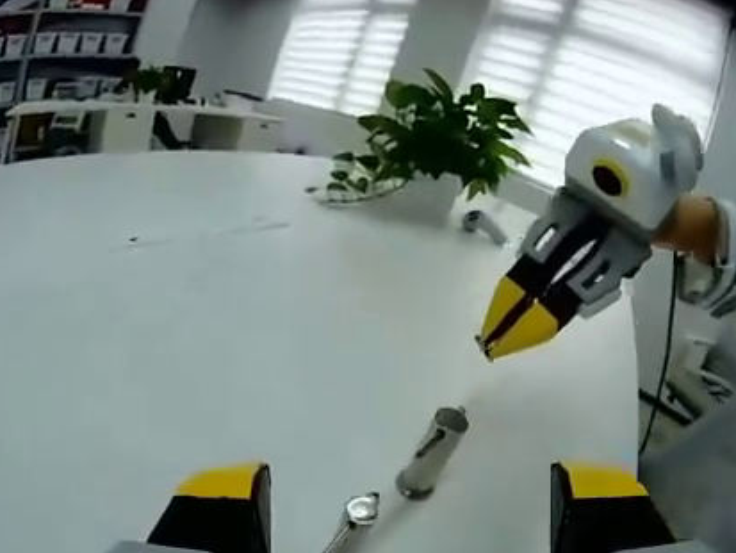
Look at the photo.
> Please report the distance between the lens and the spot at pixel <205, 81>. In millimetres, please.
approx. 4436 mm
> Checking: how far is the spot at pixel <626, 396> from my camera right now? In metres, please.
approx. 0.378 m
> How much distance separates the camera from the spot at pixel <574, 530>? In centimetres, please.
approx. 6.4 cm
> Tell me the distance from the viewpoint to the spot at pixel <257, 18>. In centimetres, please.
approx. 384.8 cm
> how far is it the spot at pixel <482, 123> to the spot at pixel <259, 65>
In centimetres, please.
approx. 406.1 cm
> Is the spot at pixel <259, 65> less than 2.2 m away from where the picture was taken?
no
